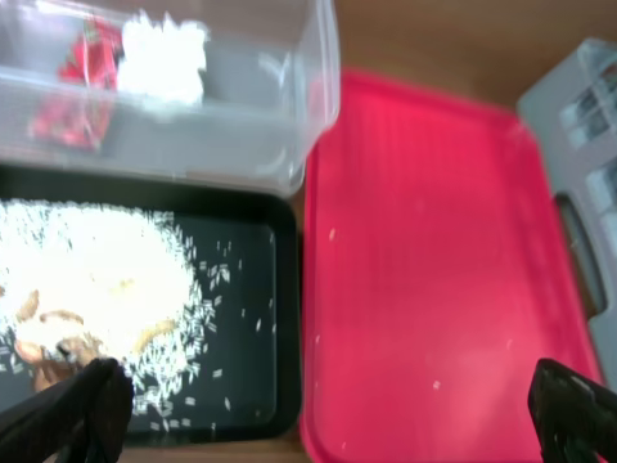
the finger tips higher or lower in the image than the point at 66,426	Higher
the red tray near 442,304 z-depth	39.5cm
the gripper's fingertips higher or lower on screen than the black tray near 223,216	Lower
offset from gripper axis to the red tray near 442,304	10.6cm right, then 16.3cm down
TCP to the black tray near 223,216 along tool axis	25.9cm
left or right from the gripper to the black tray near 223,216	Left
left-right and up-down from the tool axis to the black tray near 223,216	9.3cm left, then 7.4cm down
